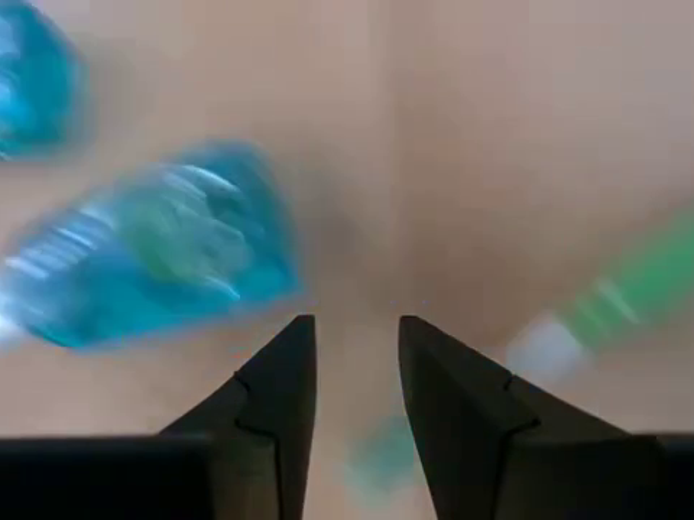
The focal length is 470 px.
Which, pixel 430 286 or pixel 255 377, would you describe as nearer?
pixel 255 377

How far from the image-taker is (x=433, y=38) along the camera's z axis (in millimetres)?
101

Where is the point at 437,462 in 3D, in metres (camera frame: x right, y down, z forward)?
(0.016, 0.036, 0.084)

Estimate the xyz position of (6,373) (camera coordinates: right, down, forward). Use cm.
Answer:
(-10.6, 3.6, 13.9)

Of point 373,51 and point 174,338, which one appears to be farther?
point 174,338

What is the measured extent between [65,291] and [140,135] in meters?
0.04

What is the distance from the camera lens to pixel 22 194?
124mm

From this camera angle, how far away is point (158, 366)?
13.0cm

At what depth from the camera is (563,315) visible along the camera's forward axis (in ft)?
0.36

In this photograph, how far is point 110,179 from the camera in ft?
0.39

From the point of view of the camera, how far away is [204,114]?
0.11 meters

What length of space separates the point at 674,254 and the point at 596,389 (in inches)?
1.37

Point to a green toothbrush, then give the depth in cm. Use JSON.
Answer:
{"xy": [668, 260], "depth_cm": 10.5}

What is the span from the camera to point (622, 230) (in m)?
0.10

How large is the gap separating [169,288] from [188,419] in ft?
0.18

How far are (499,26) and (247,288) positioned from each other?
79 millimetres

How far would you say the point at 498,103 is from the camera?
0.10 metres

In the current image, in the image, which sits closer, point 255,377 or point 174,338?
point 255,377
